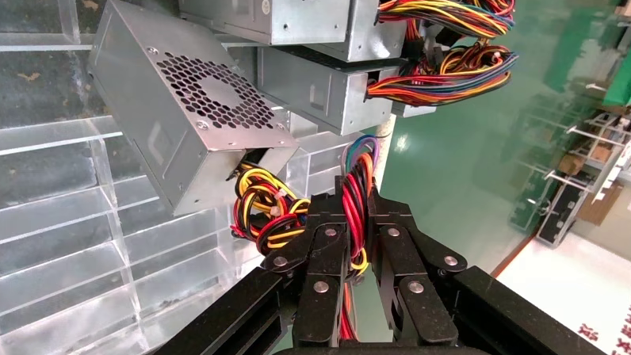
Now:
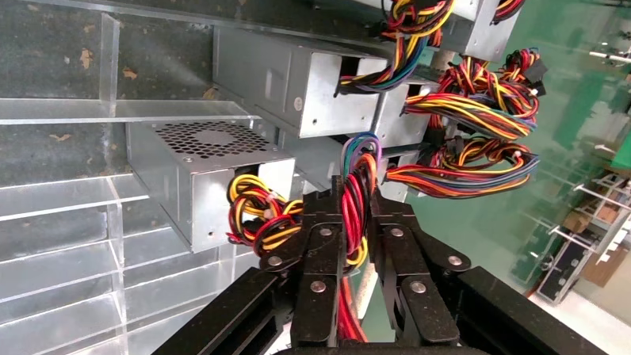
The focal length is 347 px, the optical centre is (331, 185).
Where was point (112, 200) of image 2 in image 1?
[94, 136]
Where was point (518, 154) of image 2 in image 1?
[498, 55]
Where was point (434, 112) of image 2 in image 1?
[408, 15]
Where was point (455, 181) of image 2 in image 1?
[436, 86]
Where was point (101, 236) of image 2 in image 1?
[91, 183]
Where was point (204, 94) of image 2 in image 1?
hidden
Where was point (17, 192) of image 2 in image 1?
out of view
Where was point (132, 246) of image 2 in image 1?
[123, 189]
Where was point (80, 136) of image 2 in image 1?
[50, 75]
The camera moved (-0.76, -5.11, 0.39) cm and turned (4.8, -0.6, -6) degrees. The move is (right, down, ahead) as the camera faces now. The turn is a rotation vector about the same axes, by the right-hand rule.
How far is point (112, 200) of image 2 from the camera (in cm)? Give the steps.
Match in image 1: (94, 136)
Lens distortion: small
Without the rotation = (94, 136) rotated by (-4.8, 0.6, 6) degrees = (107, 142)
Disparity in y = 142 − 200 = -58 px
Pixels from centre = 142 − 185 = -43 px
Depth = (focal length × move down − pixels from centre × move ahead) ÷ disparity = (347 × (-5.11) − (-43) × 0.39) ÷ (-58) = (-1773.17 − (-16.77)) ÷ (-58) = -1756.4 ÷ (-58) = 30.3 cm
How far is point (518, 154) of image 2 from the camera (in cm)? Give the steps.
Match in image 1: (498, 55)
Lens distortion: small
Without the rotation = (498, 55) rotated by (-4.8, 0.6, 6) degrees = (509, 104)
Disparity in y = 104 − 154 = -50 px
Pixels from centre = 104 − 185 = -81 px
Depth = (focal length × move down − pixels from centre × move ahead) ÷ disparity = (347 × (-5.11) − (-81) × 0.39) ÷ (-50) = (-1773.17 − (-31.59)) ÷ (-50) = -1741.58 ÷ (-50) = 34.8 cm
